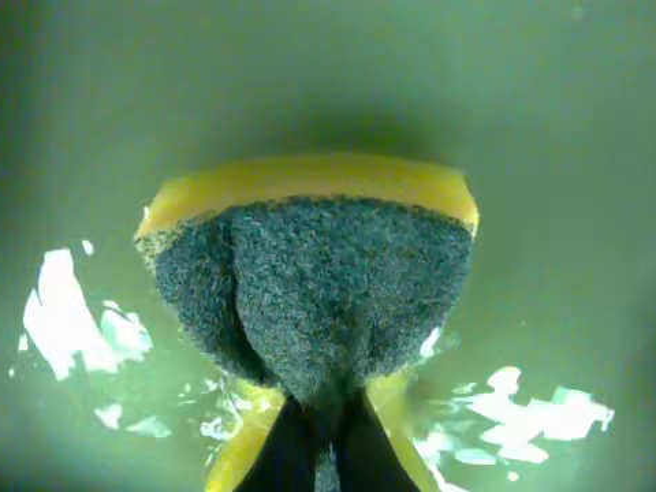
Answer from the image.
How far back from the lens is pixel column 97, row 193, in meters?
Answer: 0.091 meters
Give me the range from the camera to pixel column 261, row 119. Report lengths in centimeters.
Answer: 8.5 centimeters
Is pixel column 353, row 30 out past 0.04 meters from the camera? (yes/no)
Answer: yes
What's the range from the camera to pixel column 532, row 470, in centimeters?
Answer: 10.4 centimeters
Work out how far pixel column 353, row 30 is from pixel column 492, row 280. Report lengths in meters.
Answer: 0.055 meters
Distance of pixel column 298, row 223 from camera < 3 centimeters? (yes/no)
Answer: no
